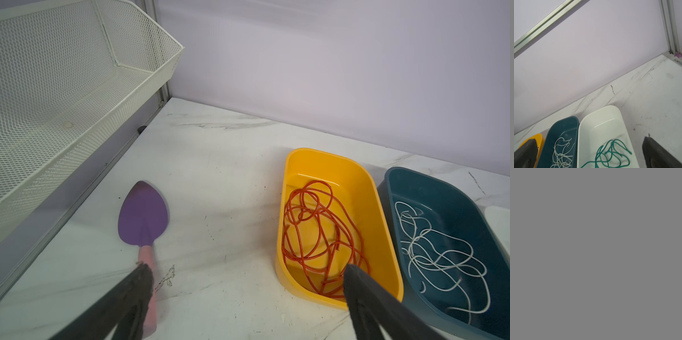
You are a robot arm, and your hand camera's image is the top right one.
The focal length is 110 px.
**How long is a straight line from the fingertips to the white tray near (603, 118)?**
roughly 35.1 cm

